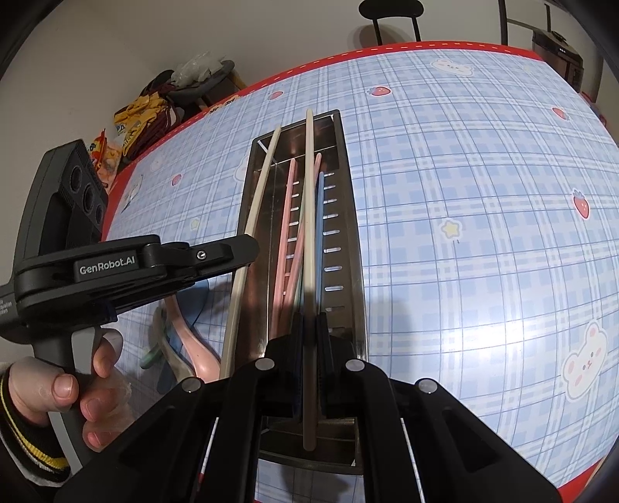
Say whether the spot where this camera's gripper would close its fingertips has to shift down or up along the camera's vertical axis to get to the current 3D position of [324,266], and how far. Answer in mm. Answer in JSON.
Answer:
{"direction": "up", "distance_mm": 30}

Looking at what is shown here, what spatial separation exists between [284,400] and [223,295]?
174mm

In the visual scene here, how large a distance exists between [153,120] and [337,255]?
0.890 meters

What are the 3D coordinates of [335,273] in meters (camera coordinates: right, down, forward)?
(0.021, 0.012, 0.181)

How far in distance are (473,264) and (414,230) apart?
53 mm

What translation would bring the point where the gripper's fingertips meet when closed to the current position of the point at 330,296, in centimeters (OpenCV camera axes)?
(1.6, -0.8, 4.7)

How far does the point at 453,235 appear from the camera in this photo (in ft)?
0.512

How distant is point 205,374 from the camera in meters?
0.185

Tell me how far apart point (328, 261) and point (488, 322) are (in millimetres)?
131

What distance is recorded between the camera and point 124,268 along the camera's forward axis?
0.075 meters

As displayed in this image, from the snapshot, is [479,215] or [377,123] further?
[377,123]

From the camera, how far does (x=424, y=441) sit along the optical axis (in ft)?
0.154

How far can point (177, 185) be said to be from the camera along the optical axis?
348 millimetres

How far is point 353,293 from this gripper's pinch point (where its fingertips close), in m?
0.030

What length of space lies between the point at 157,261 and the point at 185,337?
0.458 ft

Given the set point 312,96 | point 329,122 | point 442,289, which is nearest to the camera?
point 442,289

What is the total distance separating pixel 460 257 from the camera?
0.149m

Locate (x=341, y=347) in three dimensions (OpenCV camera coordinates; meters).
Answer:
(0.014, 0.037, 0.094)

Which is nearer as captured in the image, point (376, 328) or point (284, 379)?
point (284, 379)

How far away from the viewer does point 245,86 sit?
36.47 inches

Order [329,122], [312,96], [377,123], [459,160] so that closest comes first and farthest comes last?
[459,160] → [329,122] → [377,123] → [312,96]

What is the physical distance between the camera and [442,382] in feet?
0.411

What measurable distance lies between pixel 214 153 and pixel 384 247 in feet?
0.998

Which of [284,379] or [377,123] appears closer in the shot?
[284,379]

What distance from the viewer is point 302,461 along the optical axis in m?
0.107

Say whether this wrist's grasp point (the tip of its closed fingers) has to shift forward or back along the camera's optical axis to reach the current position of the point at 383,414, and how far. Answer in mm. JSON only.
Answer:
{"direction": "back", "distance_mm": 75}

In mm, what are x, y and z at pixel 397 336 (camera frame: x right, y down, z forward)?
(62, 54, 150)
